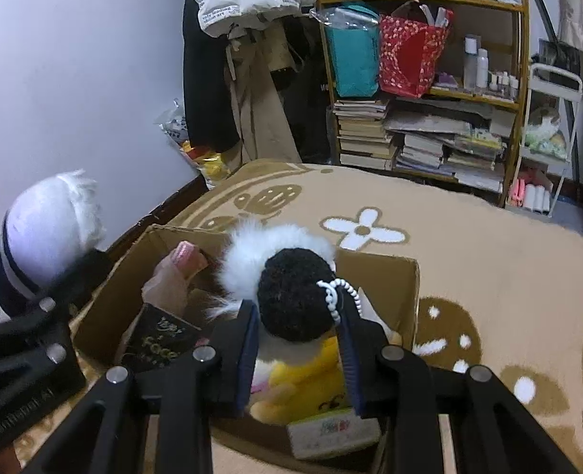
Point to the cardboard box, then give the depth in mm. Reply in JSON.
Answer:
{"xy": [386, 287], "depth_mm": 213}

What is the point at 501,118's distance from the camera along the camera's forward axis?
0.757 metres

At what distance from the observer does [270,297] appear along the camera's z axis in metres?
0.106

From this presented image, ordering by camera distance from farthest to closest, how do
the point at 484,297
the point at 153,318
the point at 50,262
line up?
the point at 484,297, the point at 153,318, the point at 50,262

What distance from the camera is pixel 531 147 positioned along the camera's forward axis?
0.668m

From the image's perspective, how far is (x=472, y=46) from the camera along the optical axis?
0.660 metres

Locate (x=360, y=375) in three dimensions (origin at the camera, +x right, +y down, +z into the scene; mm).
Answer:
(19, 39, 75)

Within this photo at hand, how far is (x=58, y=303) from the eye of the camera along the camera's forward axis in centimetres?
9.3

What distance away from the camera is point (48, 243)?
0.100 m

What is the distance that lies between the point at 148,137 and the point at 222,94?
14.84 inches

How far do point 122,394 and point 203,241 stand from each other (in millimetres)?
202

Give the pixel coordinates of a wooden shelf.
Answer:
(520, 48)

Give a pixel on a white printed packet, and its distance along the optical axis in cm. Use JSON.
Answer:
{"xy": [333, 433], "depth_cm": 14.5}

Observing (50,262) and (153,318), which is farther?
(153,318)

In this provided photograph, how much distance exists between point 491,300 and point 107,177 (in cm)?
121.5

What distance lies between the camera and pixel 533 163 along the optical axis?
81.5cm

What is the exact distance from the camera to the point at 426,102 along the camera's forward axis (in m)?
0.862

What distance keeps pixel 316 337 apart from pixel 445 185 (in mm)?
1092

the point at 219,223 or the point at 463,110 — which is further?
the point at 463,110

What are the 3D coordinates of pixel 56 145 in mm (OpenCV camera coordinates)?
(-841, -310, 763)
